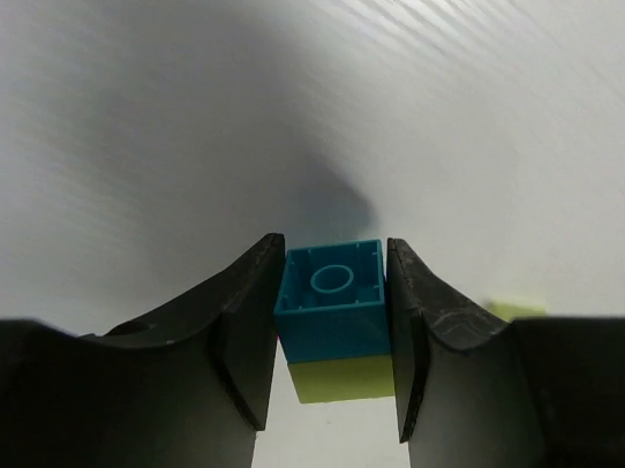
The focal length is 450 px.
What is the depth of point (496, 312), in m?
0.20
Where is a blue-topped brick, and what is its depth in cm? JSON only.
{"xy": [329, 312], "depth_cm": 12.2}
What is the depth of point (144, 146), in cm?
13.2
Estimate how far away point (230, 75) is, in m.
0.13
